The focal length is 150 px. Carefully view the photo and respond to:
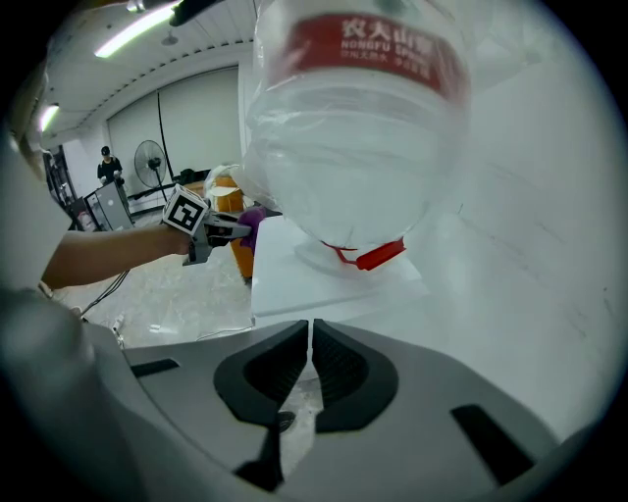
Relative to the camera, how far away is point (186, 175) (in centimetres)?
237.6

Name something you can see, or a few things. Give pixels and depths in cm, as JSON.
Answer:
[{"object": "bottle", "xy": [363, 118], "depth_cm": 7.8}]

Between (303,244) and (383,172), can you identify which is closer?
(383,172)

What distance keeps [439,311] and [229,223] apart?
1.434ft

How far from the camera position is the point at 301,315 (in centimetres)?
17.4

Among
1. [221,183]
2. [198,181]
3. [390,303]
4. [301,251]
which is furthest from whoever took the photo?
[198,181]

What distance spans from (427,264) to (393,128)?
27.5 centimetres

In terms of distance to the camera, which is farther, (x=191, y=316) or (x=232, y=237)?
(x=191, y=316)

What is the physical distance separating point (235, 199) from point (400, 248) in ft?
8.21

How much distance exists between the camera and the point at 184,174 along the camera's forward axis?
7.719 ft

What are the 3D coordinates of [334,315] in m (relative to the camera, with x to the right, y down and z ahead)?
(0.024, 0.084, 0.176)

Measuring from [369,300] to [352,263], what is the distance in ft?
0.19

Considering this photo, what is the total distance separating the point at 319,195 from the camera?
0.430ft

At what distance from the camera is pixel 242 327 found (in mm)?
925

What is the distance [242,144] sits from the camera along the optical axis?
226.1cm

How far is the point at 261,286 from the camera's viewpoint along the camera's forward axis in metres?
0.20

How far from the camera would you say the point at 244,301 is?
1094 millimetres

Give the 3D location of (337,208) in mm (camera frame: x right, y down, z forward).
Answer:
(20, -37, 135)
